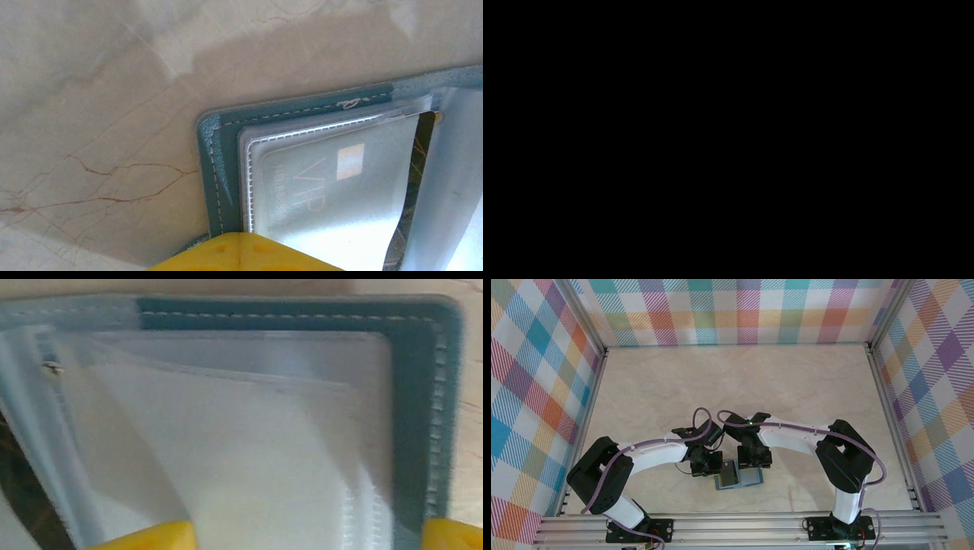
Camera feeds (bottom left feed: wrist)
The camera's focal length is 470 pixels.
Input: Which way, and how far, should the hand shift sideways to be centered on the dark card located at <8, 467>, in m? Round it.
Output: 0.07 metres to the left.
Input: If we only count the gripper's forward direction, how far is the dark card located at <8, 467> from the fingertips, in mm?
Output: 16 millimetres.
